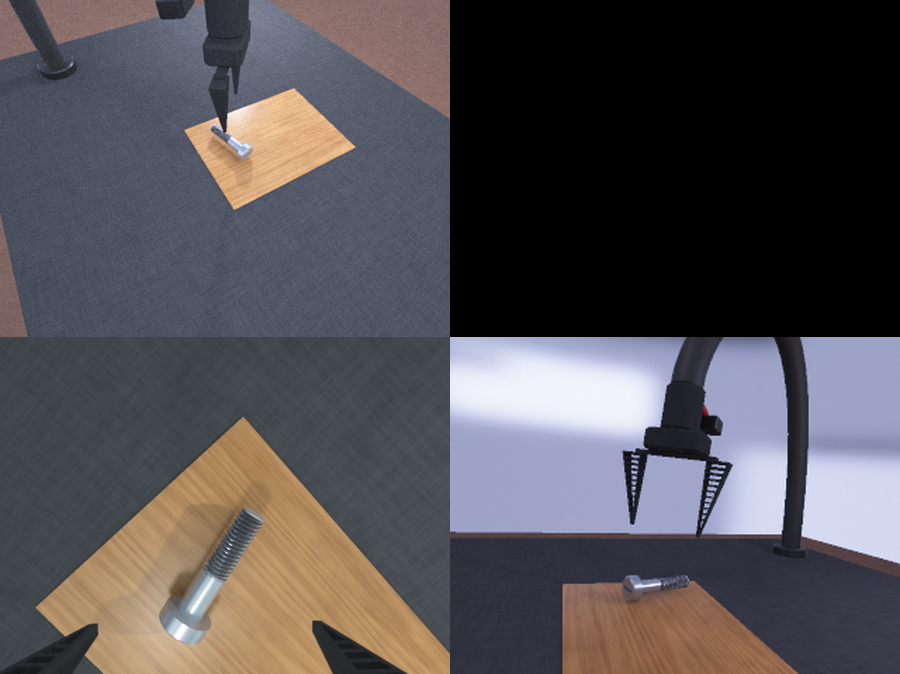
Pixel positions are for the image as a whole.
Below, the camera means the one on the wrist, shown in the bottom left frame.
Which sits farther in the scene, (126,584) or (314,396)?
(126,584)

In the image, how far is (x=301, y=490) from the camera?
259 millimetres

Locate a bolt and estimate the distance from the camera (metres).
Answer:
[209, 581], 0.244 metres

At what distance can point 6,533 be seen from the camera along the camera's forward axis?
0.28 metres

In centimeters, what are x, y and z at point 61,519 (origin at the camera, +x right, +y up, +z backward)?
(-12.8, -1.1, -27.2)

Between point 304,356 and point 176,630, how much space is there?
0.21m

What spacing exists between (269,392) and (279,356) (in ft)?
0.08

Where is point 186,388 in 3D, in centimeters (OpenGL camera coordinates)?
(-2.8, 8.5, -25.1)

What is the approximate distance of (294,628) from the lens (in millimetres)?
279

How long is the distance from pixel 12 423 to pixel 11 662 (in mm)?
199

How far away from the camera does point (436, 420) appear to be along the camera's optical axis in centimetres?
24.8

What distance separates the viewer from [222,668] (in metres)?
0.29

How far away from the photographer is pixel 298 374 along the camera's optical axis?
246 millimetres

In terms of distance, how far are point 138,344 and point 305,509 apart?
0.17m

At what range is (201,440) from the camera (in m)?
0.26

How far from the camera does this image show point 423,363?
24.2cm
